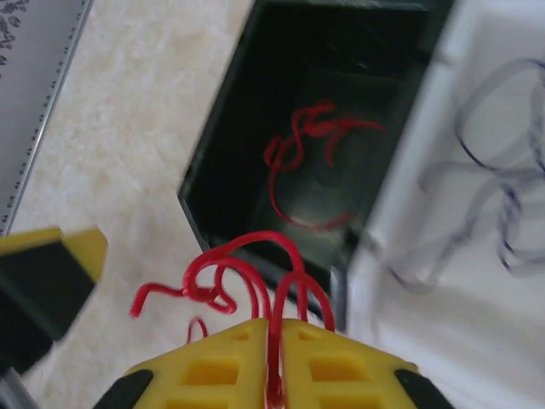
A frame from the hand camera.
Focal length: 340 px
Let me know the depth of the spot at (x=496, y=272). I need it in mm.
188 millimeters

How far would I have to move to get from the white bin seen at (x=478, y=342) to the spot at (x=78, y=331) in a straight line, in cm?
37.5 centimeters

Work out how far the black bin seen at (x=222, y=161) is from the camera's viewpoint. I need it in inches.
8.9 inches

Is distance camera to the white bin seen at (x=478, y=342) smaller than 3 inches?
no

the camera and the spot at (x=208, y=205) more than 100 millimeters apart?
yes

